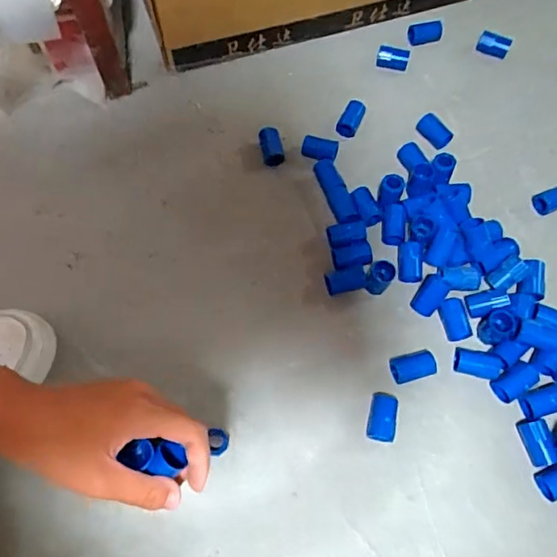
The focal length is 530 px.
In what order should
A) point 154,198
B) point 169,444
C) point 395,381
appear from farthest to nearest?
point 154,198, point 395,381, point 169,444

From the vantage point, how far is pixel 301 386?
0.51 meters

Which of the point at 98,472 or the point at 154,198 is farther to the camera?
the point at 154,198

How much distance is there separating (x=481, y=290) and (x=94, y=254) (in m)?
0.40

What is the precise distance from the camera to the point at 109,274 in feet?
1.81

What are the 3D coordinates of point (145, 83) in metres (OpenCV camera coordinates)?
(-0.163, -0.239, 0.651)

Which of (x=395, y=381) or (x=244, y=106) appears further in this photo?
(x=244, y=106)

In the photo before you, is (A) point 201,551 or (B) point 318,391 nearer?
(A) point 201,551

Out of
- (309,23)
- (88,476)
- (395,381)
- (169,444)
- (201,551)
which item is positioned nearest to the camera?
(88,476)

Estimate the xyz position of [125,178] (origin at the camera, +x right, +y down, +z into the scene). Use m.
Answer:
(-0.169, -0.110, 0.588)

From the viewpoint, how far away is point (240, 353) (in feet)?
1.69

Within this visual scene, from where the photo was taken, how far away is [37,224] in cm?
56.2

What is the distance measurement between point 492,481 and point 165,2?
591 mm

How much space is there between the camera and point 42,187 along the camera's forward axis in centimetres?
57.2

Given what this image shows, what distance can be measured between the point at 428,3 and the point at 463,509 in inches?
23.82

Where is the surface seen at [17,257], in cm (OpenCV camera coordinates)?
(-27.7, -2.2, 56.4)

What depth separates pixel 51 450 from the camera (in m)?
0.30

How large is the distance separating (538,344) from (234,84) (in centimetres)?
45.1

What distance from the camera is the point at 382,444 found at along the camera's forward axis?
0.48 meters

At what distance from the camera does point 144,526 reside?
0.46 m

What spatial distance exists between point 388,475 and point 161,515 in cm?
20.2

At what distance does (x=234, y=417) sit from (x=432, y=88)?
17.71 inches

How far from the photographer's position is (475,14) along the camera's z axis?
2.324ft
